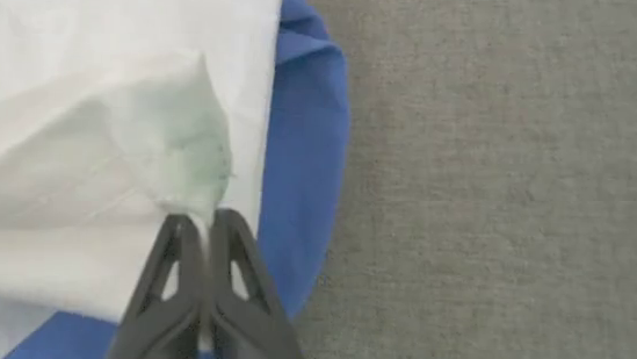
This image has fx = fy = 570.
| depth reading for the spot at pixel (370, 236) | 17 cm |
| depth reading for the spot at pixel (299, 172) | 16 cm |
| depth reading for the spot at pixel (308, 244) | 16 cm |
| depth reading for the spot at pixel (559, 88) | 20 cm |
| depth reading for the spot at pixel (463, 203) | 18 cm |
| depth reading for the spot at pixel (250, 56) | 15 cm |
